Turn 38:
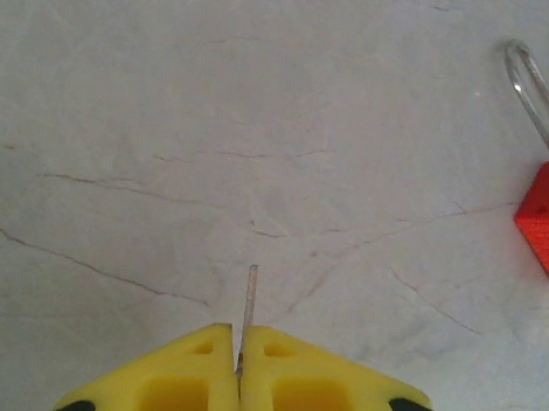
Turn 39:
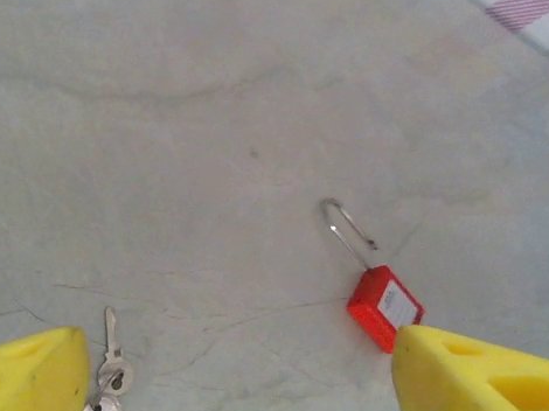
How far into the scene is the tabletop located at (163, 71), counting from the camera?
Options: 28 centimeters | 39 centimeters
28 centimeters
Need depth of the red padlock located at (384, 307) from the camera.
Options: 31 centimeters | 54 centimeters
31 centimeters
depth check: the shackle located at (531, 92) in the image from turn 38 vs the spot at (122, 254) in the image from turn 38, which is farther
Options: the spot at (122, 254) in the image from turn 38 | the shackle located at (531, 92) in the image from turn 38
the shackle located at (531, 92) in the image from turn 38
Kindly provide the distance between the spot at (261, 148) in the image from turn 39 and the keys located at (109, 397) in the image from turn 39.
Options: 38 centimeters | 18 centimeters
18 centimeters
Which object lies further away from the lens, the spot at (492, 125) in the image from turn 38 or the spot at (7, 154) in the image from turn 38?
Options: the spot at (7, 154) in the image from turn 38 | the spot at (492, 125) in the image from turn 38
the spot at (492, 125) in the image from turn 38
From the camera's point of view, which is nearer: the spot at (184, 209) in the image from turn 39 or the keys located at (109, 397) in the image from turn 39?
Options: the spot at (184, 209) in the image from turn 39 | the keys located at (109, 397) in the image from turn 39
the keys located at (109, 397) in the image from turn 39
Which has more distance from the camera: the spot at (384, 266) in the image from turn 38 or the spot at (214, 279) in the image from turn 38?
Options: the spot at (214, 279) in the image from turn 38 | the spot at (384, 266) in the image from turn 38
the spot at (384, 266) in the image from turn 38
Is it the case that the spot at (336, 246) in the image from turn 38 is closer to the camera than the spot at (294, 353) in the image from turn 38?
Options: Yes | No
No
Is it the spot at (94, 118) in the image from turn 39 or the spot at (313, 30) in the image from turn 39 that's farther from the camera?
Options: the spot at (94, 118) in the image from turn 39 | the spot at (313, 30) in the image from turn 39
the spot at (313, 30) in the image from turn 39
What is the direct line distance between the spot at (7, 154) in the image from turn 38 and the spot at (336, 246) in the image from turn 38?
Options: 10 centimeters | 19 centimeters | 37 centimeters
10 centimeters
